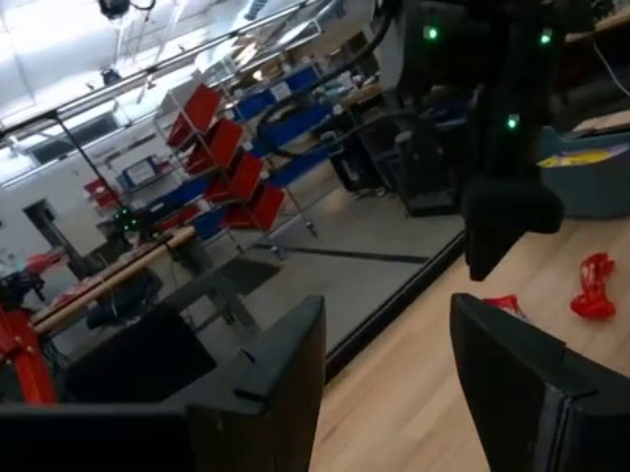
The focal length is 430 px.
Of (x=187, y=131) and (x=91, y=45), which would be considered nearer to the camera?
(x=187, y=131)

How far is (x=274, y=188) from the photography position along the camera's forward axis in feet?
12.60

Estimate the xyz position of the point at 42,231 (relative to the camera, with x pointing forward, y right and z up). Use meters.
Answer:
(3.960, -2.440, 0.040)

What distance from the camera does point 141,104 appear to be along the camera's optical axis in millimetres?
4672

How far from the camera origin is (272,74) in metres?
4.97

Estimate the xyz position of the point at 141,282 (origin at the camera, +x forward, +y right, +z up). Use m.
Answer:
(3.000, -1.192, -0.322)

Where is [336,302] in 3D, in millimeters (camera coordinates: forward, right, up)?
(2602, 136, -406)

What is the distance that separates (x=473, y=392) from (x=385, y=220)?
11.205 ft

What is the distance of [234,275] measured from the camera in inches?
168.79

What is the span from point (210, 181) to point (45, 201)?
5.004ft

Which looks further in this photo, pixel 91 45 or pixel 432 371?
pixel 91 45

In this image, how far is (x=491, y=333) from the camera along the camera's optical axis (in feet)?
0.26

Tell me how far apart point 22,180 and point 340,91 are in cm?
293.1

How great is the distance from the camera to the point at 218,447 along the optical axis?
0.138ft

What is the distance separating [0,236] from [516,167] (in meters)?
4.56

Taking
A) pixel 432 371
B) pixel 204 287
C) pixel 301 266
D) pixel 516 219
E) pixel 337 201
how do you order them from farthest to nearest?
pixel 337 201 → pixel 301 266 → pixel 204 287 → pixel 432 371 → pixel 516 219

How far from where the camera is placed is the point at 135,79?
4649mm

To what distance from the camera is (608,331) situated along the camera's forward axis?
33.2cm

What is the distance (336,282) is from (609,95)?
2.26 meters

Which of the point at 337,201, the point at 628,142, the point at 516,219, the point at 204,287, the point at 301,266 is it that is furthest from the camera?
the point at 337,201

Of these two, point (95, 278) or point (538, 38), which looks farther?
point (95, 278)

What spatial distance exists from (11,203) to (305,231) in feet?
8.61

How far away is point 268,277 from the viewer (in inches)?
146.69
